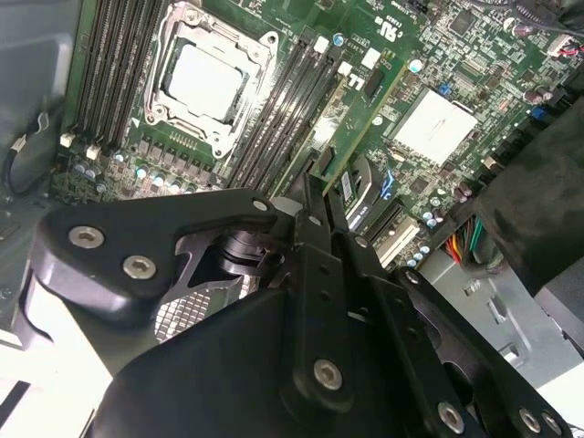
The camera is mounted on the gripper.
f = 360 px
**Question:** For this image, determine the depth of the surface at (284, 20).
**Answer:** 23.3 centimeters

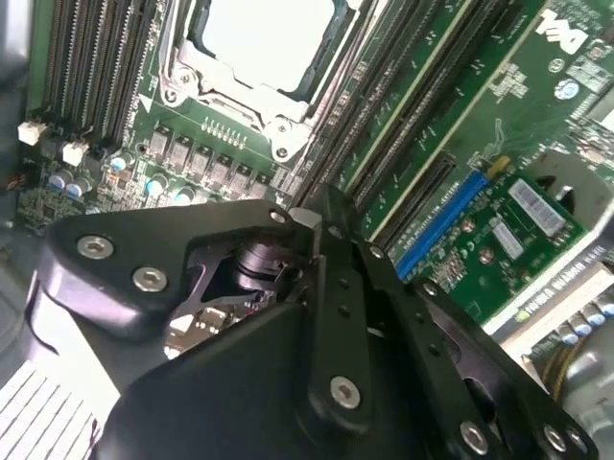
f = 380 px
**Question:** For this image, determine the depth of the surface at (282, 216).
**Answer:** 12.2 centimeters

